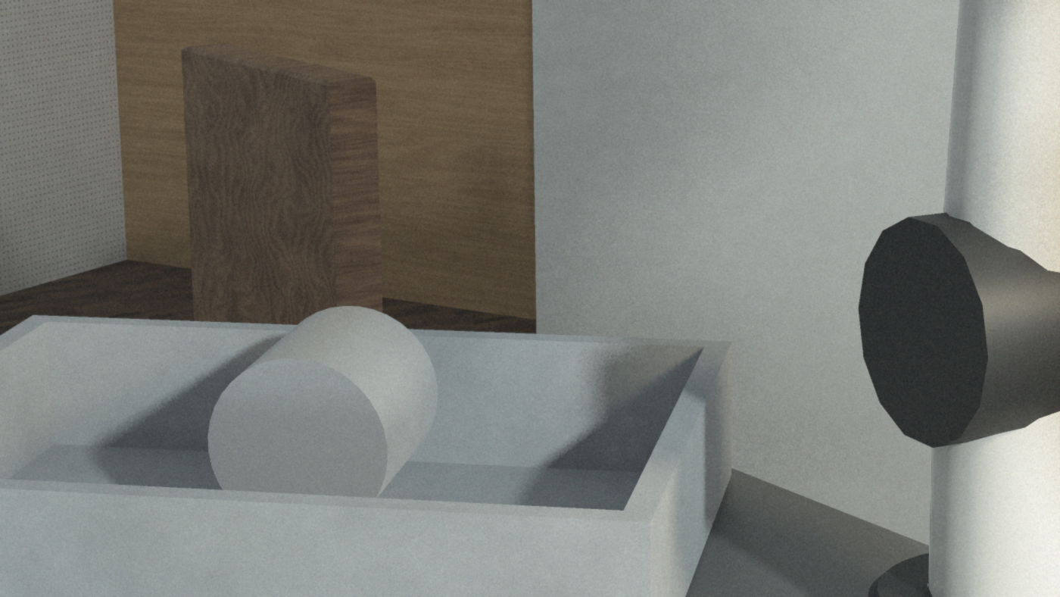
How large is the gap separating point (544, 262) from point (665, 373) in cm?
33.6

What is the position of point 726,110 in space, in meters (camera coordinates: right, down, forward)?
(0.117, -0.112, 1.434)

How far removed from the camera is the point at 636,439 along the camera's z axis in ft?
4.294

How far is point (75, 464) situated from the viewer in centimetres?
134.1

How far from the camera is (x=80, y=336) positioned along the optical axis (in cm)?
135.9

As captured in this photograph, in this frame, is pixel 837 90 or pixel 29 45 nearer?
pixel 837 90

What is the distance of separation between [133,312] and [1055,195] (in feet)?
14.387

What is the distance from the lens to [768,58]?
139.5cm

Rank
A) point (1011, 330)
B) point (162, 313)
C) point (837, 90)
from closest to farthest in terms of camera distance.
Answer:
point (1011, 330) < point (837, 90) < point (162, 313)

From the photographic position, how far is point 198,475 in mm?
1318

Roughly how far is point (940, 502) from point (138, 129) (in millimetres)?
4738

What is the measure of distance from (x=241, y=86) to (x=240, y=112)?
1.05 inches

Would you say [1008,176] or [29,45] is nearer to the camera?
[1008,176]

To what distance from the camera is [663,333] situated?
152.0 cm

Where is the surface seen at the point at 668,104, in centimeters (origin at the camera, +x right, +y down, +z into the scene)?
(8.5, -11.9, 148.1)

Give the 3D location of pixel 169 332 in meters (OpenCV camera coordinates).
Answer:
(-0.201, 0.019, 1.348)

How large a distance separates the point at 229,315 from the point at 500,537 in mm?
1506

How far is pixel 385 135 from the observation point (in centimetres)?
522.5

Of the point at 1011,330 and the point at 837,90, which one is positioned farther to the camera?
the point at 837,90

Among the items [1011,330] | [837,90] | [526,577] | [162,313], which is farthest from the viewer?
[162,313]

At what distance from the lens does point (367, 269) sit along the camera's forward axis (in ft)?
7.602

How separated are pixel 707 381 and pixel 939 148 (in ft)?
0.618

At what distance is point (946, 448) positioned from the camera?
3.339 ft
